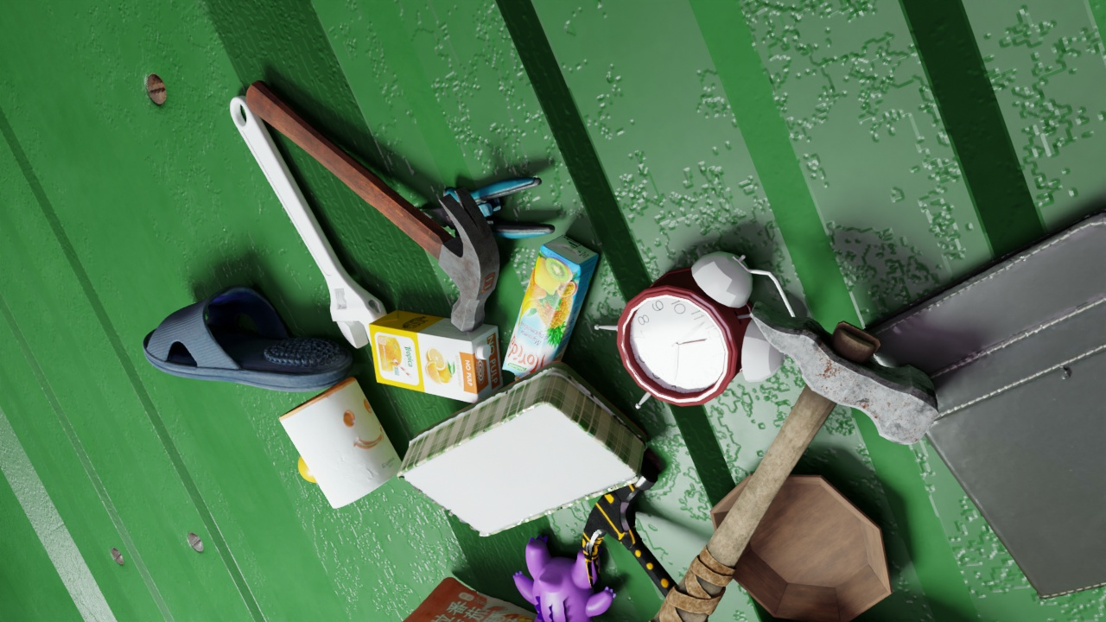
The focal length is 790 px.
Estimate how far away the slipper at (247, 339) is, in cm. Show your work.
Opposite edges: (147, 334), (352, 363)
Actual size across the line of sight ≈ 21.1 cm
Apparent size = sqrt((352 - 147)^2 + (363 - 334)^2) = 207 px
Depth = focal length * actual size / apparent size = 790 * 21.1 / 207 = 80.5 cm
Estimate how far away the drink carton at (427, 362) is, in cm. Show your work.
Opposite edges: (370, 346), (500, 366)
Actual size across the line of sight ≈ 11.9 cm
Apparent size = sqrt((500 - 370)^2 + (366 - 346)^2) = 132 px
Depth = focal length * actual size / apparent size = 790 * 11.9 / 132 = 71.2 cm
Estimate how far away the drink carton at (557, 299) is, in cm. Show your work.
Opposite edges: (569, 237), (520, 378)
Actual size across the line of sight ≈ 12.0 cm
Apparent size = sqrt((569 - 520)^2 + (378 - 237)^2) = 149 px
Depth = focal length * actual size / apparent size = 790 * 12.0 / 149 = 63.6 cm
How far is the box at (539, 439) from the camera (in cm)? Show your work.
Opposite edges: (432, 500), (616, 409)
Actual size across the line of sight ≈ 17.4 cm
Apparent size = sqrt((616 - 432)^2 + (500 - 409)^2) = 205 px
Depth = focal length * actual size / apparent size = 790 * 17.4 / 205 = 67.1 cm
